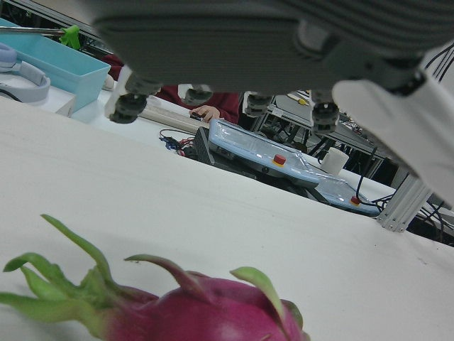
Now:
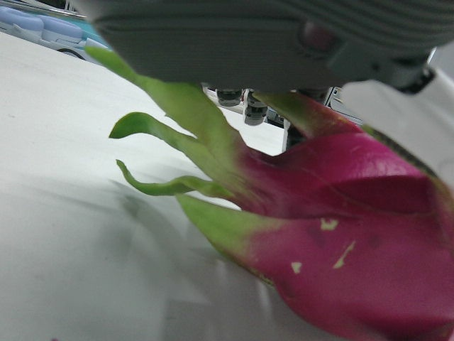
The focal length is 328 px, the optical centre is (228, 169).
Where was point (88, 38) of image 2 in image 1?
[23, 61]
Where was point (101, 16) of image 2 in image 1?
on the gripper
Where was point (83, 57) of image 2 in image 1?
[16, 97]
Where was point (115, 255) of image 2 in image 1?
out of view
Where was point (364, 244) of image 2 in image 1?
out of view
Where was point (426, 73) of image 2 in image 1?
on the gripper
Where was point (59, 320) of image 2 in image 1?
out of view
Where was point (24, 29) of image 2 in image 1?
out of view
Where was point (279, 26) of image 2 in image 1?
on the gripper
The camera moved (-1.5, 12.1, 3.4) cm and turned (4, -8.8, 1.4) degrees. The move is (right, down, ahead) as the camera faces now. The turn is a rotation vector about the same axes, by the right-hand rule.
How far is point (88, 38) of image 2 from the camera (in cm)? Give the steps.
In image 1: (23, 61)
Lens distortion: small
With the camera's turn undone = (23, 61) rotated by (-4, 8.8, -1.4) degrees = (88, 97)
Shift in y = 97 − 38 = 59 px
Pixels from centre = 97 − 169 = -72 px
Depth = (focal length × move down − pixels from centre × move ahead) / shift = (328 × 12.1 − (-72) × 3.4) / 59 = (3968.8 − (-244.8)) / 59 = 4213.6 / 59 = 71.4 cm
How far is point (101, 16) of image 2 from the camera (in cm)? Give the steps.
In image 1: it moves with the camera, so can't triangulate
Estimated depth ≈ 7.7 cm
